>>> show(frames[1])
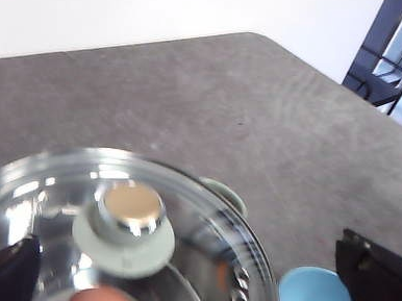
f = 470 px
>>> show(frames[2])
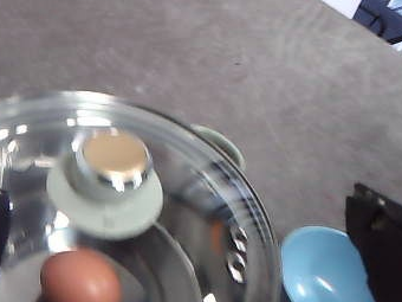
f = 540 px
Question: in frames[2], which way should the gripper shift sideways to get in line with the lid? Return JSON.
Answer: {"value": "left"}

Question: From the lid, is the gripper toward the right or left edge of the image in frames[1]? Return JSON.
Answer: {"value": "right"}

